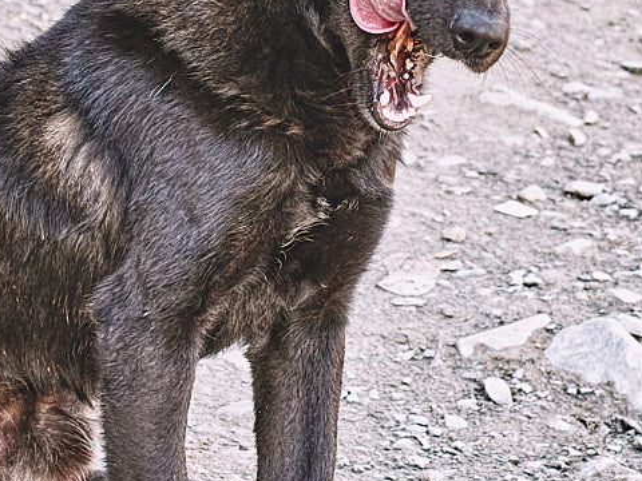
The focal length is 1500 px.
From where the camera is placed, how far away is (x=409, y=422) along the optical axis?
16.4ft

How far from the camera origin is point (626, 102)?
7395mm

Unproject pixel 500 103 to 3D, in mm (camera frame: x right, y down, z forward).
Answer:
(856, -656, 7247)

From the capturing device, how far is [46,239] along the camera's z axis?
3.84m

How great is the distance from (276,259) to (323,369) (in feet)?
1.22

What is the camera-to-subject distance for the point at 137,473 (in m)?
3.53

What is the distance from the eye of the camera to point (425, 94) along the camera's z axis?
374cm

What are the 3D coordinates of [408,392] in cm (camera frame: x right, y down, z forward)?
(30, 52, 519)

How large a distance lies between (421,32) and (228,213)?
61cm

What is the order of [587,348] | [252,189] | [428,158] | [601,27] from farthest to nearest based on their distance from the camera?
[601,27] > [428,158] > [587,348] > [252,189]

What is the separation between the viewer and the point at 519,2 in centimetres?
803

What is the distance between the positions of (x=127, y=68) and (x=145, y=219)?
42cm

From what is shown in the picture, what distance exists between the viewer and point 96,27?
385 centimetres

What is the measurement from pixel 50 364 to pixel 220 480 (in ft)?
2.80

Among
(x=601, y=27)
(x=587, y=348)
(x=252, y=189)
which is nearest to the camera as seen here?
(x=252, y=189)

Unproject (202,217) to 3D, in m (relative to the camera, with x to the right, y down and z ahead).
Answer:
(-0.28, -0.05, 3.49)

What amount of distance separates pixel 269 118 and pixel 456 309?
88.8 inches

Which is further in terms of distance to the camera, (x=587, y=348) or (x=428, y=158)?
(x=428, y=158)

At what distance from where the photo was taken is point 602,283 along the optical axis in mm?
5825

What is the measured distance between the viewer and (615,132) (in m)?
7.12

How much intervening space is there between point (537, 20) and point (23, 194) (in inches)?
180

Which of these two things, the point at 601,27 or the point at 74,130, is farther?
the point at 601,27
